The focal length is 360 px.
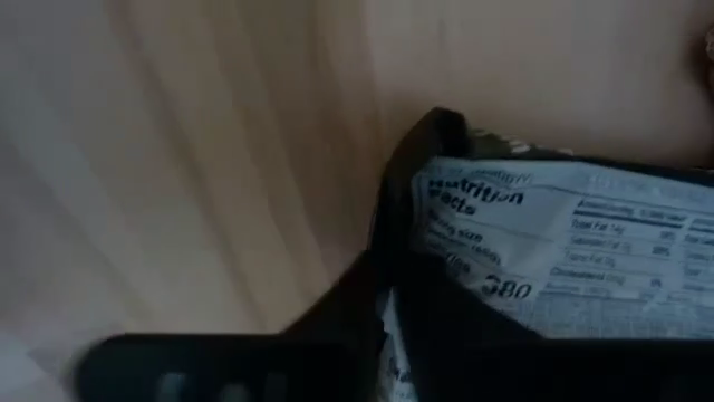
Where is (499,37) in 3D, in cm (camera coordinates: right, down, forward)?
(3.1, -3.7, 7.9)

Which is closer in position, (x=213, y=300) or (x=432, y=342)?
(x=432, y=342)

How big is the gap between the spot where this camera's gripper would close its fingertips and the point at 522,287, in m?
0.04

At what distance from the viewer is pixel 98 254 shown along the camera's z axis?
7.8 centimetres

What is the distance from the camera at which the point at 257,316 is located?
9.5 cm

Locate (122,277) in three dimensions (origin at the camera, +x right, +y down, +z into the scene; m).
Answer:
(-0.054, 0.017, 0.081)

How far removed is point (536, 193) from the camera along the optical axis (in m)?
0.09

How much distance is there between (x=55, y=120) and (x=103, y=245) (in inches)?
1.06

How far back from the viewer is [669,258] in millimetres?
98

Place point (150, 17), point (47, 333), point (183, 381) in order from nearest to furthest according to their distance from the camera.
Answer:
point (183, 381), point (150, 17), point (47, 333)

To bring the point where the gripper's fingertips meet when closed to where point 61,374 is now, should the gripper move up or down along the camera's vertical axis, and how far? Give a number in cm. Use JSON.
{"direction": "down", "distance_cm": 2.3}

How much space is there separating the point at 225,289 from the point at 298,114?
0.153ft

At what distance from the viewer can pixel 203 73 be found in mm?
68

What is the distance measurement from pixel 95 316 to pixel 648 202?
5.43 inches

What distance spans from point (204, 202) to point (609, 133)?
4.15 inches

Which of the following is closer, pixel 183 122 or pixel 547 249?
pixel 183 122

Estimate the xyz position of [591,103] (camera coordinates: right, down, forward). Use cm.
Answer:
(6.0, -2.6, 9.2)

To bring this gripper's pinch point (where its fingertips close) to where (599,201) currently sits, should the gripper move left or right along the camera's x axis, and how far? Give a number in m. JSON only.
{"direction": "right", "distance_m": 0.050}

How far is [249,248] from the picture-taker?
86mm

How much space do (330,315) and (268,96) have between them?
0.146ft

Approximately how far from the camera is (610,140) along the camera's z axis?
3.88 inches

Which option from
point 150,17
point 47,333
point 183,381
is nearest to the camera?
point 183,381

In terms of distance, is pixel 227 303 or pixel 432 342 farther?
pixel 227 303

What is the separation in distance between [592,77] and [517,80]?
0.02 m

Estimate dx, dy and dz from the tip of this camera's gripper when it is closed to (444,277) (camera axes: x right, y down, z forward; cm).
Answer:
(0.9, -0.2, -2.7)

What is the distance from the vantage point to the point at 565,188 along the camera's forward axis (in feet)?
0.28

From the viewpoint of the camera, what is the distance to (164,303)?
87 millimetres
